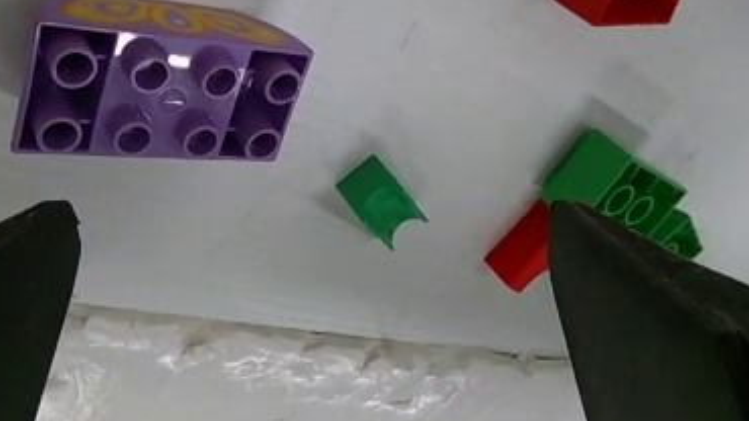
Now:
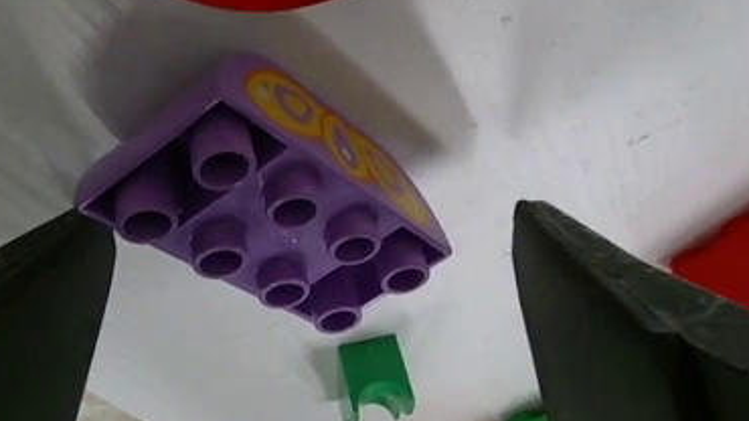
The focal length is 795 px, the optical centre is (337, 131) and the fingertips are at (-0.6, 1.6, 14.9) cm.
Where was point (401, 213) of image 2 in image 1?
[249, 42]
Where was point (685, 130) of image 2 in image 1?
out of view
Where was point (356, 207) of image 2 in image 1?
[205, 52]
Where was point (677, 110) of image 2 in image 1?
out of view
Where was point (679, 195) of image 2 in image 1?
out of view
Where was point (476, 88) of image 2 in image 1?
out of view
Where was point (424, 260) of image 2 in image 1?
[289, 64]
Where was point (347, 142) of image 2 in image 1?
[179, 15]
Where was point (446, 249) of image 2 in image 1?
[307, 52]
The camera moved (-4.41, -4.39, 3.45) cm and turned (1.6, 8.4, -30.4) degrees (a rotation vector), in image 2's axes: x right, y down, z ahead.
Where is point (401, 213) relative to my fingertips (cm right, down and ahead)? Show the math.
Same point in image 1: (249, 42)
Lens distortion: small
With the camera's turn undone = (249, 42) rotated by (-1.6, -8.4, 30.4) degrees = (187, -2)
Disparity in y = -2 - 213 = -215 px
Pixels from centre = -2 - 131 = -133 px
Depth = (focal length * move down - pixels from centre * move ahead) / disparity = (795 * (-4.39) - (-133) * 3.45) / (-215) = (-3490.05 - (-458.85)) / (-215) = -3031.2 / (-215) = 14.1 cm
Right of the camera = (x - centre x) * depth / focal length = (401 - 337) * 14.1 / 795 = 1.1 cm
Down from the camera = (y - centre y) * depth / focal length = (213 - 131) * 14.1 / 795 = 1.5 cm
Offset = (right, down, depth) - fingertips = (1.1, 1.5, 14.1) - (-0.6, 1.6, 14.9) = (1.7, -0.1, -0.8) cm
Is that point where the fingertips would close? yes
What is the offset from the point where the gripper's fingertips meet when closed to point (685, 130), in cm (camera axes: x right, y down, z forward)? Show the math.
Same point in image 1: out of view, so can't triangulate
Depth by eye ≈ 16.9 cm
Right of the camera = (x - centre x) * depth / focal length = (685 - 337) * 16.9 / 795 = 7.4 cm
Down from the camera = (y - centre y) * depth / focal length = (130 - 131) * 16.9 / 795 = 0.0 cm
Offset = (right, down, depth) - fingertips = (7.4, 0.0, 16.9) - (-0.6, 1.6, 14.9) = (8.0, -1.6, 2.0) cm
Is that point where the fingertips would close? no
